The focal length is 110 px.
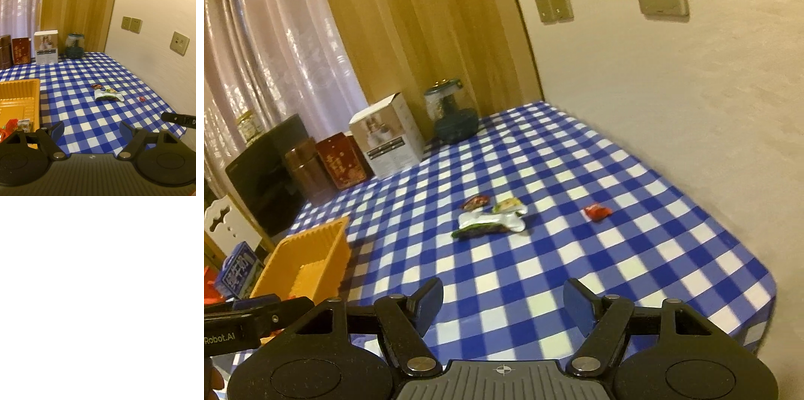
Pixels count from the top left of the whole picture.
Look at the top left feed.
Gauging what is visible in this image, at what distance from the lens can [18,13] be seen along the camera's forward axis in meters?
0.821

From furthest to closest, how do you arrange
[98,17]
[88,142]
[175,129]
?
1. [98,17]
2. [175,129]
3. [88,142]

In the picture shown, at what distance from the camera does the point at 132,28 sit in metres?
0.574

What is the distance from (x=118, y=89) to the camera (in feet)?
1.669

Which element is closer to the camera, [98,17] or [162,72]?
[162,72]

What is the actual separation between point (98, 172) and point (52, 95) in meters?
0.401

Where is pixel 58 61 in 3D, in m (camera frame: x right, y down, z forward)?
(-0.242, -0.228, 0.637)

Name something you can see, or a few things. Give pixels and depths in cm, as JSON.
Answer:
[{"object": "jar", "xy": [74, 45], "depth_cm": 62.5}]

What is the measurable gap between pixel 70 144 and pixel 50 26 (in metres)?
0.686

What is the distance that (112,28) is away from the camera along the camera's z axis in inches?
29.01

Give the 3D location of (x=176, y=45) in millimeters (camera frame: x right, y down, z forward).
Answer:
(361, -231, 377)

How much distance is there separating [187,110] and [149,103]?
0.654 feet

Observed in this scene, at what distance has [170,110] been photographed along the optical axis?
1.493 ft

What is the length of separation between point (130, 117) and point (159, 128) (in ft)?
0.405

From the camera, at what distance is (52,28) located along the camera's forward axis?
1.901 ft

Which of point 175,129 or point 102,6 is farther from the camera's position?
point 102,6

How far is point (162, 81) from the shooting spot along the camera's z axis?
0.499 m

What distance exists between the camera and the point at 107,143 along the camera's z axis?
0.296m
